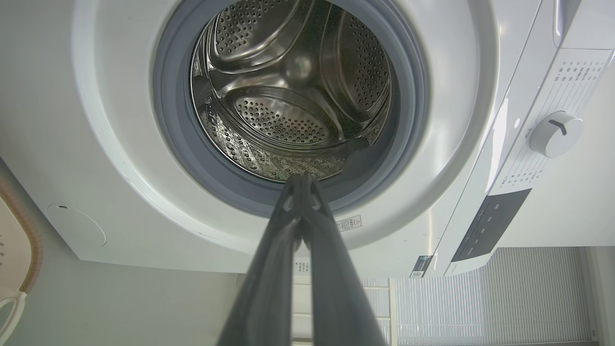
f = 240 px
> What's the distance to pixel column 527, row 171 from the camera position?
Approx. 32.4 cm
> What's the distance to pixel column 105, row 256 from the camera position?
Approx. 45.1 cm
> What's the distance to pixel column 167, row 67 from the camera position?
Approx. 27.4 cm
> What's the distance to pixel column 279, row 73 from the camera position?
Approx. 65.3 cm
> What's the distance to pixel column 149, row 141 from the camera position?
Approx. 32.6 cm
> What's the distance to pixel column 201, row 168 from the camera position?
Approx. 34.7 cm
